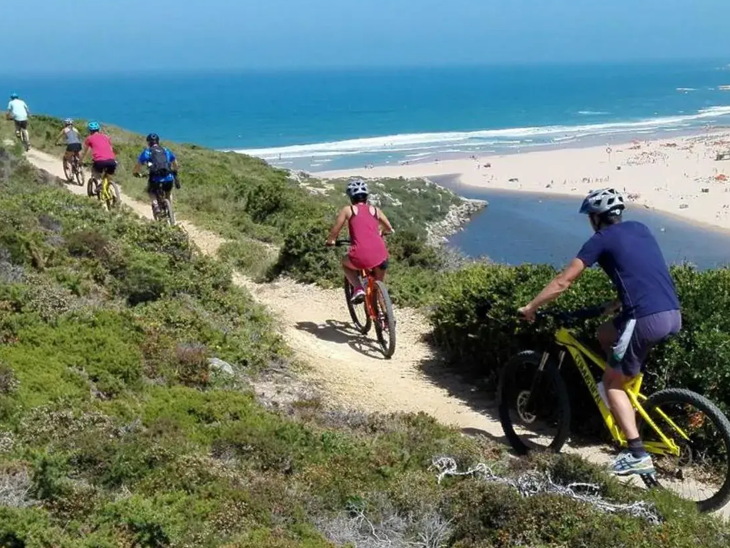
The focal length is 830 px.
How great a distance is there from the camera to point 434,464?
19.8ft

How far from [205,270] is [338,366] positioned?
2.59 m

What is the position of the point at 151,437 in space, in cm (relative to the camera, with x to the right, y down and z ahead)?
(-142, 109, 581)

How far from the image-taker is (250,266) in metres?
14.2

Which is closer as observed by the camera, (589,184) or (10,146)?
(10,146)

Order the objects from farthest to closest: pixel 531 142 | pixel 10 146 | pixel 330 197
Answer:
pixel 531 142 → pixel 330 197 → pixel 10 146

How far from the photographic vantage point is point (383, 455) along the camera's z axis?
20.1 ft

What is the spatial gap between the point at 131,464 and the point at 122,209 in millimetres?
10289

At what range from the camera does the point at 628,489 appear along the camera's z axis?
538cm

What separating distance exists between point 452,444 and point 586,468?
1.18 meters

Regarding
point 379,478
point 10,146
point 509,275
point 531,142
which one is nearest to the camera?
point 379,478

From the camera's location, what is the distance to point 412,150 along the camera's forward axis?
70790 mm

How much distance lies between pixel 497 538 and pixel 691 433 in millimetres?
2292

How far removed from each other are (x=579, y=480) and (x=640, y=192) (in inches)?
1679

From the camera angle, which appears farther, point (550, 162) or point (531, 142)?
point (531, 142)

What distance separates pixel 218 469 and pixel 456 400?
11.9 feet

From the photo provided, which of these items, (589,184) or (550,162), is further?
(550,162)

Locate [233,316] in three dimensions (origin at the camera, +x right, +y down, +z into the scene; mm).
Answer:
(-1496, 485, 9859)

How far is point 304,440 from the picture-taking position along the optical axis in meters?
6.21

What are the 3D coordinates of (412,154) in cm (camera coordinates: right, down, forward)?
(394, -972, 6757)

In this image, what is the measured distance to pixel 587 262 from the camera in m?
5.18

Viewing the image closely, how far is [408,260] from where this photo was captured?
1395 centimetres

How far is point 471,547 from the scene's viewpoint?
15.6ft
